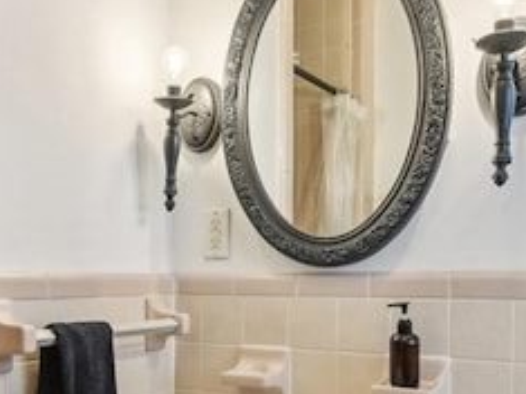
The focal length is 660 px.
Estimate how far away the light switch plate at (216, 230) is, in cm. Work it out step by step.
Endpoints: (217, 207), (216, 260)
True size: about 12.2 cm
Size in the image = sqrt((217 - 216)^2 + (260 - 207)^2) = 53 px
Distance from the camera = focal length * true size / size in the image = 660 * 12.2 / 53 = 151.9 cm
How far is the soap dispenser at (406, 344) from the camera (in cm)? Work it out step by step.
Endpoints: (403, 300), (404, 388)
True size: about 16.6 cm
Size in the image = sqrt((404 - 403)^2 + (388 - 300)^2) = 88 px
Distance from the camera = focal length * true size / size in the image = 660 * 16.6 / 88 = 124.5 cm
